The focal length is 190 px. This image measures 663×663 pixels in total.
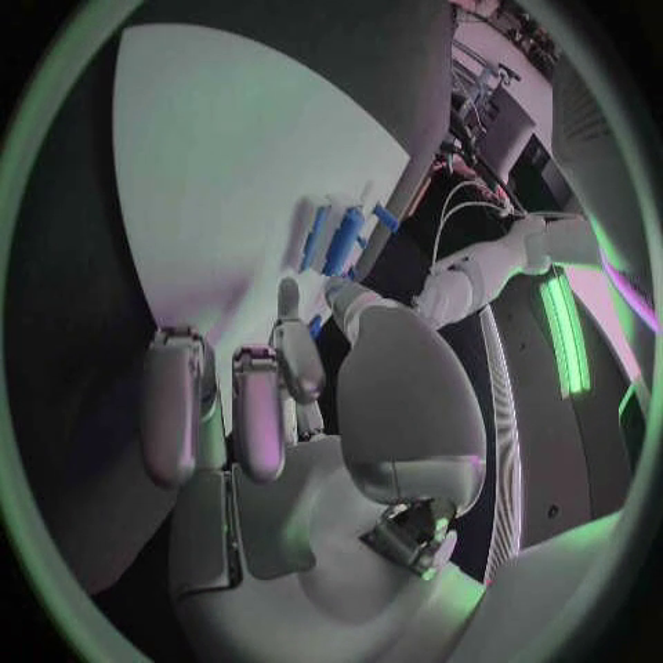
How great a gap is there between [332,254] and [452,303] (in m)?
0.28

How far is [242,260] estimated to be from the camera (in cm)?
10.9

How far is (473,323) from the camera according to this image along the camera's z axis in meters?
2.01

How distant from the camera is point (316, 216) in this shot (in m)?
0.13

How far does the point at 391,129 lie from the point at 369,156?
0.166ft

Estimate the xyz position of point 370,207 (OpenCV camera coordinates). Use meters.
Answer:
(0.065, -0.146, 0.248)

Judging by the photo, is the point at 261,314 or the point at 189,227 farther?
the point at 261,314

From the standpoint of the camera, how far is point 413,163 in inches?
12.56

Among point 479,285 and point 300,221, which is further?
point 479,285

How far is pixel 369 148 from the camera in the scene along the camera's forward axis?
0.487ft

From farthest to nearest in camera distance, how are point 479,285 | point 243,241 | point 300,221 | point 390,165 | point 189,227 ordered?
point 479,285 → point 390,165 → point 300,221 → point 243,241 → point 189,227

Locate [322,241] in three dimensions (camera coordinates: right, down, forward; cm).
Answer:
(-0.4, -6.6, 16.2)

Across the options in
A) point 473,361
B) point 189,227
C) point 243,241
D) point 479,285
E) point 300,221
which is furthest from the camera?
point 473,361

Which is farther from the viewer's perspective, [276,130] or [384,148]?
[384,148]

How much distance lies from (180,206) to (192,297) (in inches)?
1.74

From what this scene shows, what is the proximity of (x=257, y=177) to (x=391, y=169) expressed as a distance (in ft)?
0.78

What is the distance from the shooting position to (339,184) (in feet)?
0.48

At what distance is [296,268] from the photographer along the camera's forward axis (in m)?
0.18

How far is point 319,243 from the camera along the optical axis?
0.16 m

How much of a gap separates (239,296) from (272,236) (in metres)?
0.04

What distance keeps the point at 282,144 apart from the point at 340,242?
0.323 feet

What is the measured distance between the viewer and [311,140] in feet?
0.30

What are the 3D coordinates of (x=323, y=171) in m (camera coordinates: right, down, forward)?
(-0.002, -0.096, 0.120)
